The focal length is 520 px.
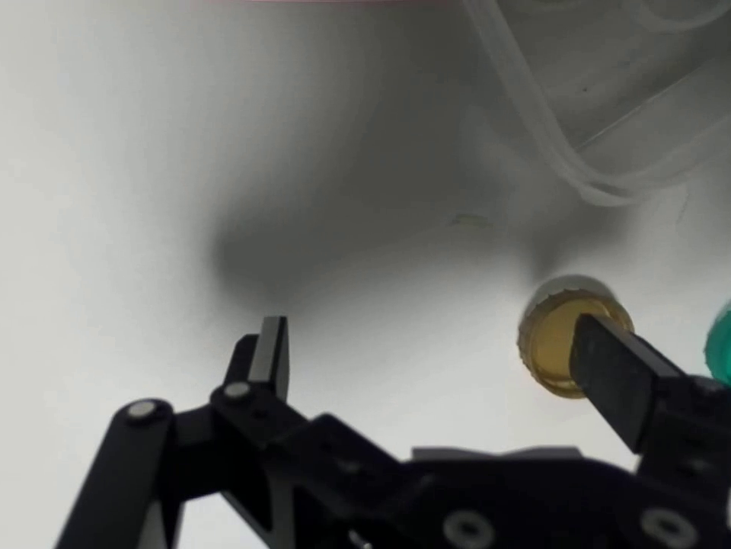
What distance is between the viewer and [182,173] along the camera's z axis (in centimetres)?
16.4

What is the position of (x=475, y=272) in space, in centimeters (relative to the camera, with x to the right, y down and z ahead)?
(3.9, -0.1, 18.9)

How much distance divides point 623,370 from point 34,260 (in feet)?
0.583

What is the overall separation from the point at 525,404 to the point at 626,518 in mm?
137

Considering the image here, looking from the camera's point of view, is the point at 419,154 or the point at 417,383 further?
the point at 417,383

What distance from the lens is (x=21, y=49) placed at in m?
0.148

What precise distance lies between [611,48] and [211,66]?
0.130 m

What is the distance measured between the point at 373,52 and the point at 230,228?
72mm

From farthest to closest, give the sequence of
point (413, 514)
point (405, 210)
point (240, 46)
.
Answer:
point (405, 210) → point (240, 46) → point (413, 514)

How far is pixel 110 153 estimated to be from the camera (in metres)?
0.159

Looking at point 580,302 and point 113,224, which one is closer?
point 113,224

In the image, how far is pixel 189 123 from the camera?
0.528 ft

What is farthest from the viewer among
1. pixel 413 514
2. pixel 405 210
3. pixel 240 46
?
pixel 405 210

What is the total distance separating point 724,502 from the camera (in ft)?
0.268

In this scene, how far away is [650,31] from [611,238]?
68 mm

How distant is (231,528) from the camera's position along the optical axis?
198 mm

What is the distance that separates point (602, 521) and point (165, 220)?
144 millimetres

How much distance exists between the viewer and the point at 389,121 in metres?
0.171

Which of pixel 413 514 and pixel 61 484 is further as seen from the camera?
pixel 61 484

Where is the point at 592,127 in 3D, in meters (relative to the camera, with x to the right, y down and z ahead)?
(0.076, -0.050, 0.182)

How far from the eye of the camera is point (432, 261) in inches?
7.29

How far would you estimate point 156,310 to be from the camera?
173 millimetres

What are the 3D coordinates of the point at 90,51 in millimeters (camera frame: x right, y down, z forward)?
(-83, -67, 151)
